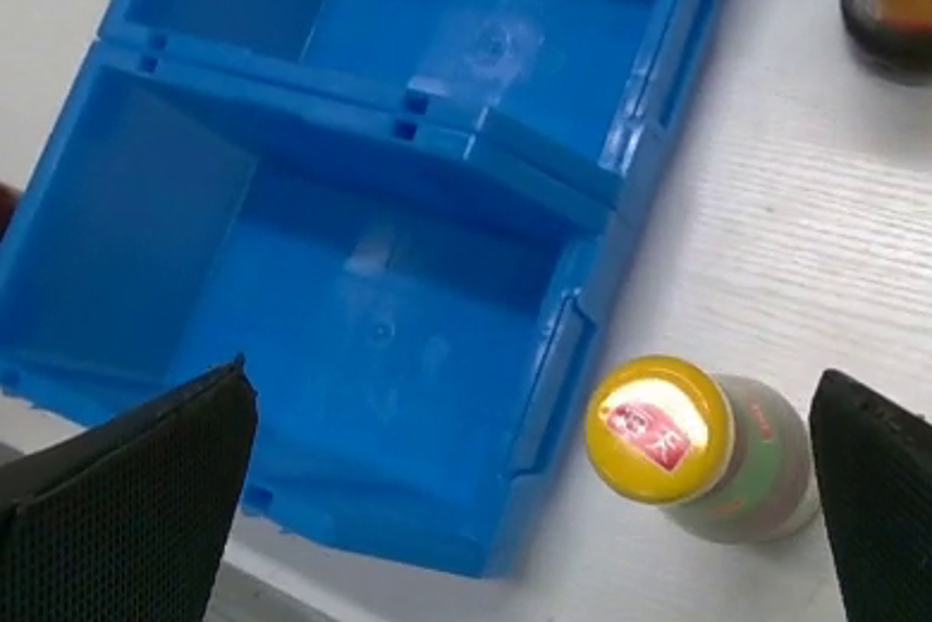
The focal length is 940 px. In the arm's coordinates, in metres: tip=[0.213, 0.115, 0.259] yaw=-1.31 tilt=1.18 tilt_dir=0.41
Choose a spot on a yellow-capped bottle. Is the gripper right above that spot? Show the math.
Yellow-capped bottle: pixel (689, 441)
Spot straight below the gripper: (638, 429)
Error right in the image ≈ 0.011 m
Error up in the image ≈ -0.003 m
Image right, in the arm's axes = (cos(yaw), sin(yaw)) = (cos(-1.31), sin(-1.31)) = (0.258, -0.966)
Image up, in the arm's axes = (-sin(yaw), cos(yaw)) = (0.966, 0.258)
Move = error right · image right + error up · image up = 0.011 · (0.258, -0.966) + (-0.003) · (0.966, 0.258) = (0.000, -0.011) m
Goal = tip + move = (0.213, 0.115) + (0.000, -0.011) = (0.213, 0.104) m
Length of the move = √(0.000² + (-0.011)²) = 0.011 m
Lined up (within 0.02 m)? 0.011 < 0.02, so yes
